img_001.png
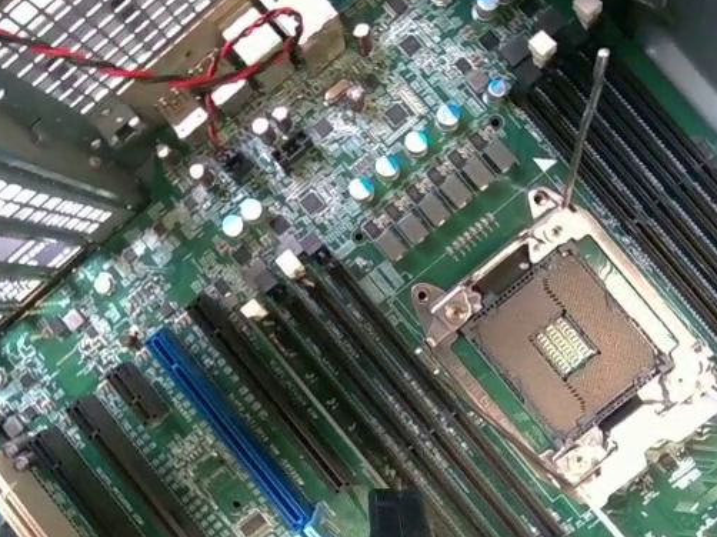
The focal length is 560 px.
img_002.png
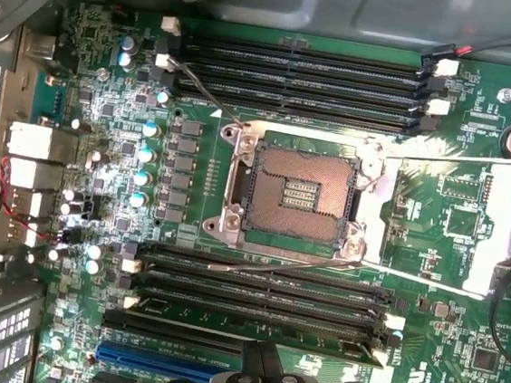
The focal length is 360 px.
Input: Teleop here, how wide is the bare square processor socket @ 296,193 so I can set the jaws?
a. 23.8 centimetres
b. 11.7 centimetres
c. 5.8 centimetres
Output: c
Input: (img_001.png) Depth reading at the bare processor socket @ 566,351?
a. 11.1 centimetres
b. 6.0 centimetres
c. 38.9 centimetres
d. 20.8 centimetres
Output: d
